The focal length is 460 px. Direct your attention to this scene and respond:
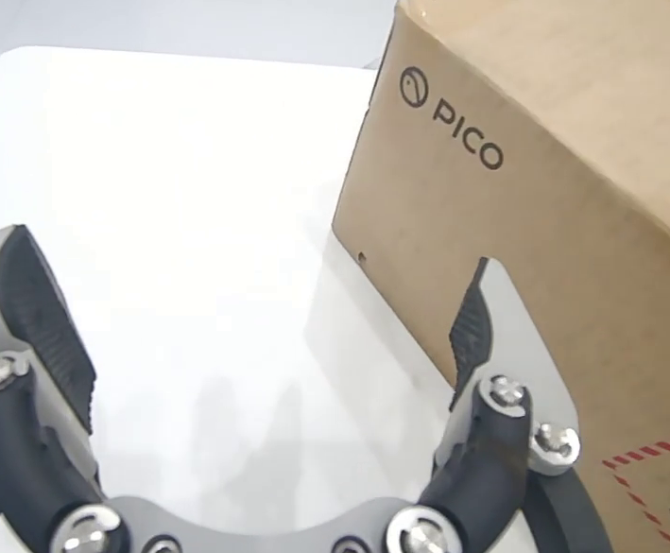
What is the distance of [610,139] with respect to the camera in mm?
173

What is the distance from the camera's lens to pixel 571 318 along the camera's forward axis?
8.08 inches

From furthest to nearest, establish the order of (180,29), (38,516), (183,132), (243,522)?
(180,29), (183,132), (243,522), (38,516)

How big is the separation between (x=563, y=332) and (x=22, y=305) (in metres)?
0.206

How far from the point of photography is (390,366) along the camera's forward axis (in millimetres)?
291

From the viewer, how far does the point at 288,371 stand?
27.4 centimetres

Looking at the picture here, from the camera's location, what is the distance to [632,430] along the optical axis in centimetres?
20.4

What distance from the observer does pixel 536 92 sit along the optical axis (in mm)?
180

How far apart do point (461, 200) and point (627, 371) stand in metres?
0.095

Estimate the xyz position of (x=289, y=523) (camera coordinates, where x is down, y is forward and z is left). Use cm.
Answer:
(12.3, 23.1, 2.3)

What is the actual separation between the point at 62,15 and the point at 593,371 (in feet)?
6.071

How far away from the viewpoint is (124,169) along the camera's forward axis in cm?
32.4

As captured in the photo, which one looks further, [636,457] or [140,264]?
[140,264]

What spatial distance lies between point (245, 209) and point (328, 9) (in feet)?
5.671

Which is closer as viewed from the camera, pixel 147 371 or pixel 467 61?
pixel 467 61

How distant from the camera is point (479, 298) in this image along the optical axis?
4.41 inches

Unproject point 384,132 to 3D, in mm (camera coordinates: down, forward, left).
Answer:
(-77, 243, -26)

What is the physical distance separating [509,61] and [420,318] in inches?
6.06

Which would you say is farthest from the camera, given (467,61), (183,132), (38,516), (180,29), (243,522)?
(180,29)

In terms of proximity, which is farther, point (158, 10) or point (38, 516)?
point (158, 10)

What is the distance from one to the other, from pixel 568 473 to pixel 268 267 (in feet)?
0.786

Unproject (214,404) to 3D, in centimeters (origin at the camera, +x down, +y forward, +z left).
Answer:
(7.2, 25.3, 6.8)

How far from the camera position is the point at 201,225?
31.4cm
